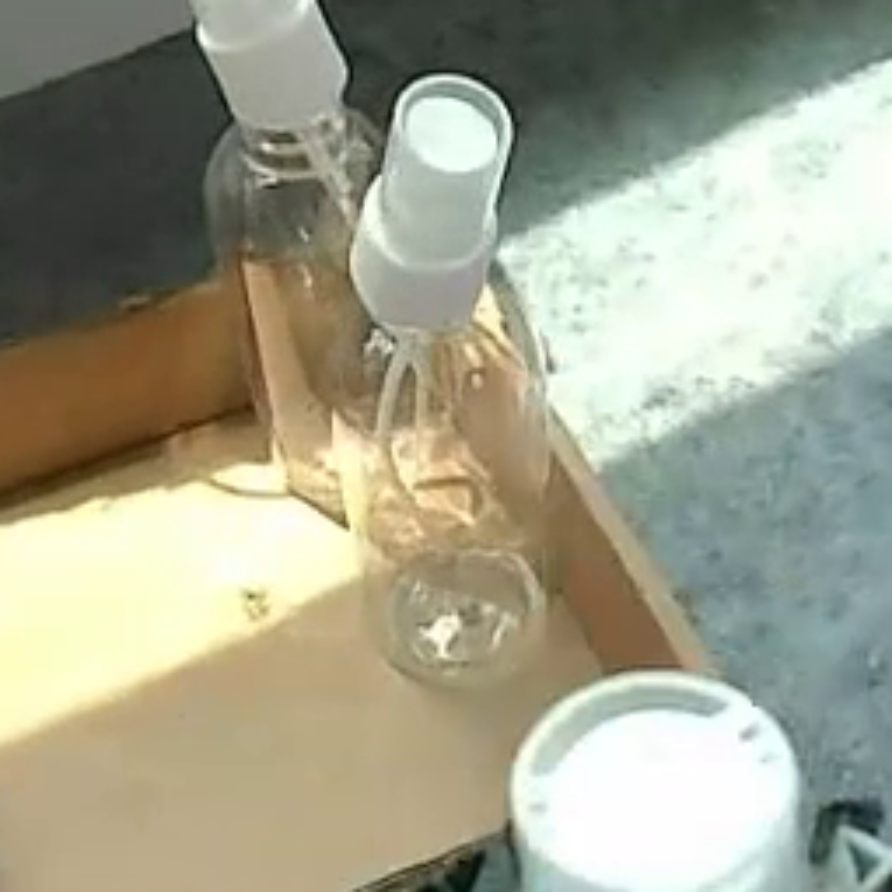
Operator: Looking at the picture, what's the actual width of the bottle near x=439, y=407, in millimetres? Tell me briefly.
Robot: The bottle near x=439, y=407 is approximately 39 mm in width.
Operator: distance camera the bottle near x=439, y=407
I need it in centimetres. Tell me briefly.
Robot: In this image, the depth of the bottle near x=439, y=407 is roughly 28.6 cm.
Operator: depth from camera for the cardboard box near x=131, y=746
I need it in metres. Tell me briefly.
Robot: Looking through the camera, the cardboard box near x=131, y=746 is about 0.335 m away.
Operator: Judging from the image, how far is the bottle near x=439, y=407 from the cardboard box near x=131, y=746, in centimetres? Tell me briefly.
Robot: The bottle near x=439, y=407 and the cardboard box near x=131, y=746 sit about 10.7 cm from each other.
